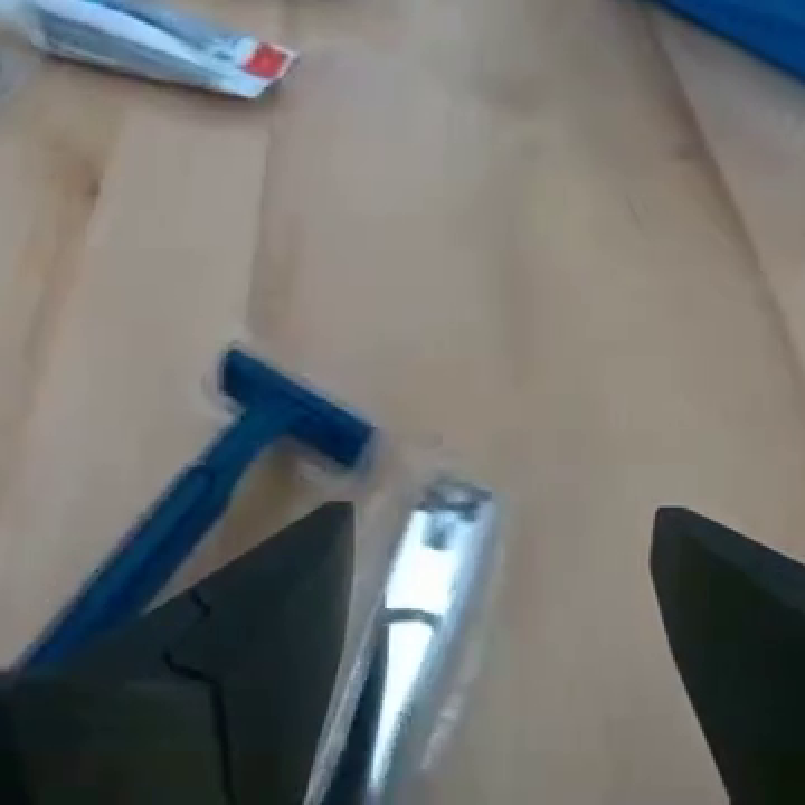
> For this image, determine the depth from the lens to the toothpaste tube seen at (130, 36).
approximately 225mm
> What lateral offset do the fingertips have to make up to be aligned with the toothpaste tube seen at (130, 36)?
left 111mm
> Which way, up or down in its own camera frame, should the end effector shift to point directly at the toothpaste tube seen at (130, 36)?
up
